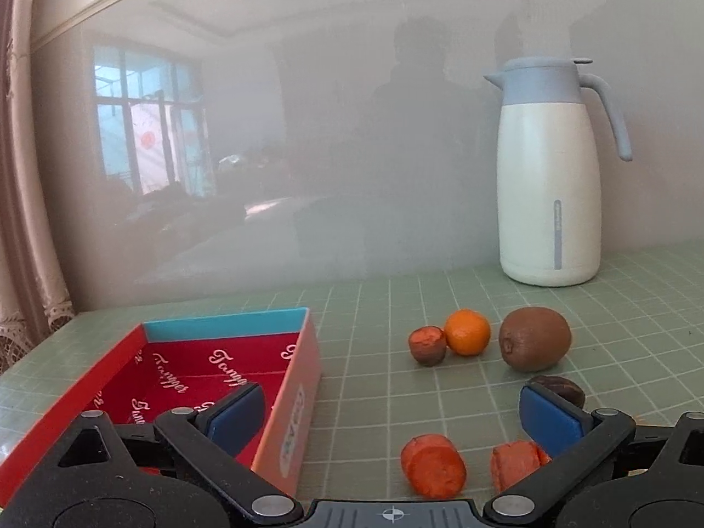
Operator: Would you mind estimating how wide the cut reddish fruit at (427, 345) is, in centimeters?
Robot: ~3.0 cm
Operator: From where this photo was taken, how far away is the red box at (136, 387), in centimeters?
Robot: ~29.8 cm
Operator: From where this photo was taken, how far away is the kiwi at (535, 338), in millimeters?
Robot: ~286 mm
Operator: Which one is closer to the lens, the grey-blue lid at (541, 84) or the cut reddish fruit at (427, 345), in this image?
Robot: the cut reddish fruit
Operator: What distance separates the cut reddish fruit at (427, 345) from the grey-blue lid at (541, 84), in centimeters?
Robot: ~31.0 cm
